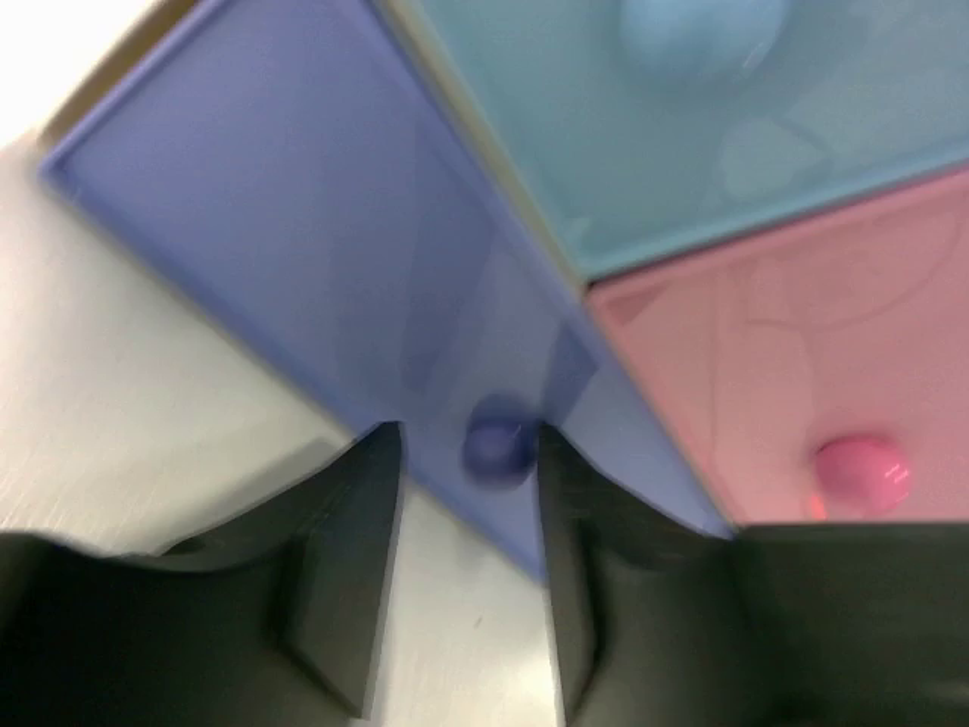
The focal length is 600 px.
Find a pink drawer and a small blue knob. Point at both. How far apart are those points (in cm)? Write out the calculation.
Pink drawer: pixel (757, 349), depth ~ 14.3 cm
Small blue knob: pixel (497, 449), depth ~ 15.0 cm
Offset in the image plane ~ 6.8 cm
Depth offset = 15.0 - 14.3 = 0.7 cm
Straight-line distance = sqrt(offset in the image plane**2 + depth offset**2) = sqrt(6.8**2 + 0.7**2) = 6.8 cm
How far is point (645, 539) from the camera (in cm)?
7.6
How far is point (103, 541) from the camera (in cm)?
10.5
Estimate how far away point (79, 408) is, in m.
0.11
